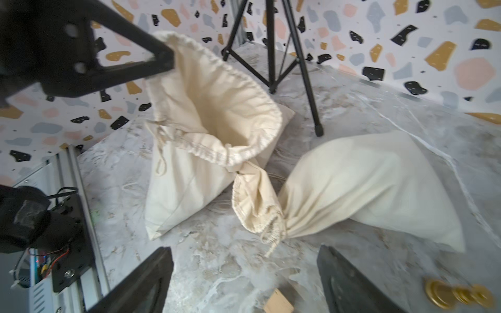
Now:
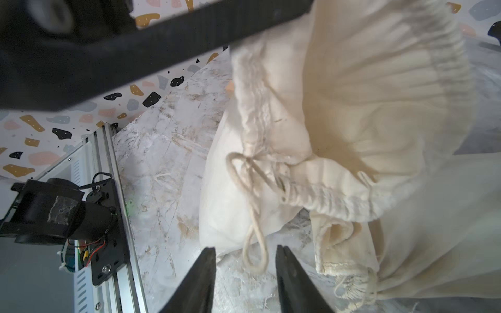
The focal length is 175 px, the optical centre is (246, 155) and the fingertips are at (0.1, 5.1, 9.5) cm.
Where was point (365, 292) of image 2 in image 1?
[279, 231]
